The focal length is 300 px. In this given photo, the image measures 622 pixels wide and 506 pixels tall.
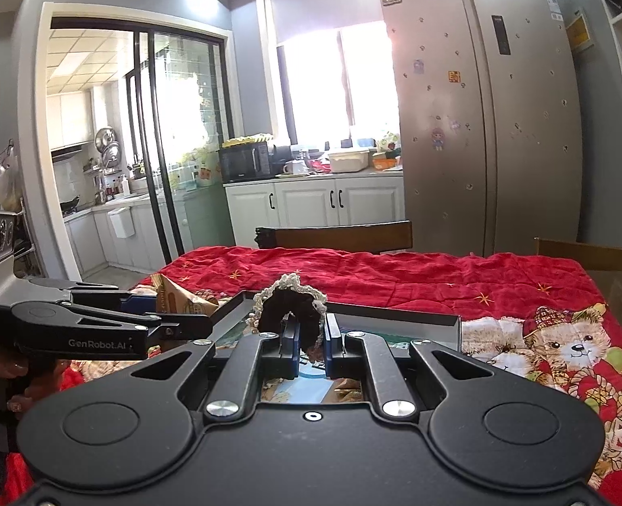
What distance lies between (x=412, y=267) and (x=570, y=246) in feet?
1.393

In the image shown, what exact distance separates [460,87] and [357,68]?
43.57 inches

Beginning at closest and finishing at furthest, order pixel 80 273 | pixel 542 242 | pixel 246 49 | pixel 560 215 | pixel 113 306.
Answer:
pixel 113 306 < pixel 542 242 < pixel 560 215 < pixel 246 49 < pixel 80 273

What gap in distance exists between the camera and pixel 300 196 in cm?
194.8

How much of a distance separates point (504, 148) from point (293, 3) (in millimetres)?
2023

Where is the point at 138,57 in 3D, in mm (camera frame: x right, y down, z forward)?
(-1123, -1258, 1398)

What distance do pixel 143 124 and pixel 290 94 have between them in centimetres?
118.7

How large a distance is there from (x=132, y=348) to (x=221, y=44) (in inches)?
107.17

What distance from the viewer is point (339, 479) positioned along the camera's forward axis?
3.8 cm

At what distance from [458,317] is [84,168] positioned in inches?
171.83

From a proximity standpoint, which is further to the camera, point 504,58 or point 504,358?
point 504,58

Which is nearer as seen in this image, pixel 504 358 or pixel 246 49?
pixel 504 358

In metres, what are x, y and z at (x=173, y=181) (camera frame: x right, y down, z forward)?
(-0.959, -0.497, 1.898)

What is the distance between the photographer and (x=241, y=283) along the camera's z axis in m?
0.565

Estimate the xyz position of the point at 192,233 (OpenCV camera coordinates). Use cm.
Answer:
(-88.5, -14.3, 212.0)

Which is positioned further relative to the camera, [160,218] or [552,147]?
[160,218]

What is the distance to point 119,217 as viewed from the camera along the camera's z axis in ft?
8.205

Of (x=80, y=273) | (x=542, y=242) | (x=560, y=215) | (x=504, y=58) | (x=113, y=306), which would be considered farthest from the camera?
(x=80, y=273)

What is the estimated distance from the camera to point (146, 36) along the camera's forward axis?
1410mm

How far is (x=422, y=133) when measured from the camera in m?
1.190

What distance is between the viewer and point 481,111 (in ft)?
3.405

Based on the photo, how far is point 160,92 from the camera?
1.646m

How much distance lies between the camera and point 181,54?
5.866ft
